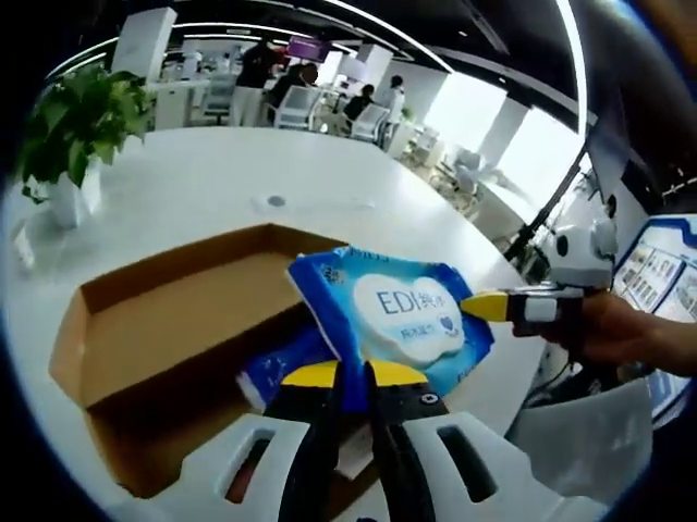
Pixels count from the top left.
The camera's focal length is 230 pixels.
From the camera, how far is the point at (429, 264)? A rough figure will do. Roughly 8 inches
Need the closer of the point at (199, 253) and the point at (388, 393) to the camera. The point at (388, 393)
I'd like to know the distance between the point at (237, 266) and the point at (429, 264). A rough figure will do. Roughly 9 inches
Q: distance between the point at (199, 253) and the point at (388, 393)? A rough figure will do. Roughly 11 inches
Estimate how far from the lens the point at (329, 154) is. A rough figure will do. Roughly 30 inches
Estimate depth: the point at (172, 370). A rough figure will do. Roughly 4 inches
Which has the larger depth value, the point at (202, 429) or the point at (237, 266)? The point at (237, 266)
